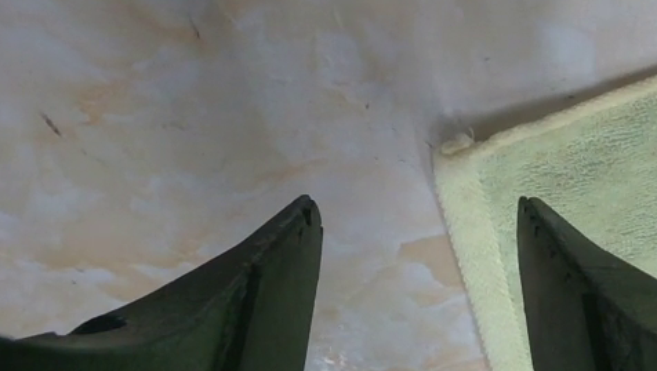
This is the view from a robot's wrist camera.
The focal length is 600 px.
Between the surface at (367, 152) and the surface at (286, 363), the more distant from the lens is the surface at (367, 152).
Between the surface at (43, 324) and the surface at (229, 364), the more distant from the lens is the surface at (43, 324).
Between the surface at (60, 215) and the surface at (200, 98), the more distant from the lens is the surface at (60, 215).
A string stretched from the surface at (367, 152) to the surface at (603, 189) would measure 8cm.
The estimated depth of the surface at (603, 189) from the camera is 18cm.
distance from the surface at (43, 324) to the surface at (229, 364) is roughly 18cm
